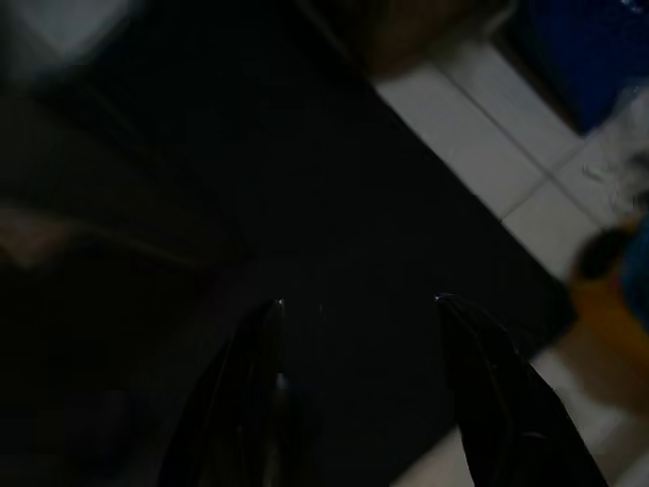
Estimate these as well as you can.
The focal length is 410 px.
Input: What's the length of the vector from the spot at (256,32) to the spot at (441,175)?
(A) 793 mm (B) 483 mm
Output: B
Input: Can you measure the spot at (219,453) to the spot at (575,205)?
(A) 522 mm (B) 760 mm
Output: B
Input: Compute the depth of the spot at (575,205) in camera coordinates.
(A) 461 mm (B) 682 mm
Output: B
Input: In the actual world, the spot at (537,152) is how far from the spot at (63,17)?
(A) 2030 mm (B) 210 mm (C) 447 mm (D) 953 mm
Output: D
Input: Guess how far the spot at (63,17) is from the lens.
(A) 441 mm (B) 828 mm (C) 235 mm
Output: B
Input: The spot at (393,124): more than 1800 mm from the lens or not?
(A) Yes (B) No
Output: B
Input: Estimate the distance from the camera to the spot at (441,175).
(A) 1040 mm (B) 1529 mm (C) 2248 mm (D) 708 mm
Output: D
